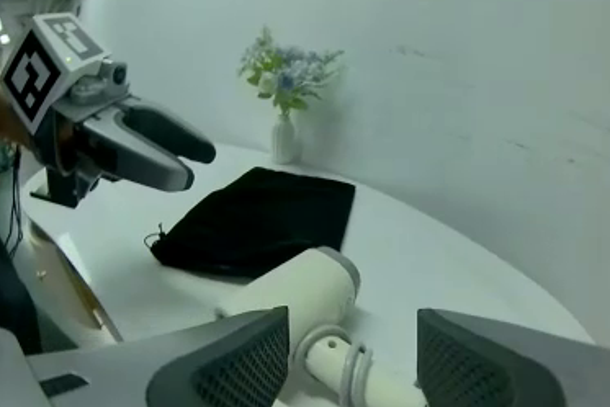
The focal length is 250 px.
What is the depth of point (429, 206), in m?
0.56
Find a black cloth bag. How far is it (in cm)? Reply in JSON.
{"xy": [254, 224], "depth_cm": 35.4}
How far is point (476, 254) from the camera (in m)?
0.39
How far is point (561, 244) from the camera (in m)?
0.43
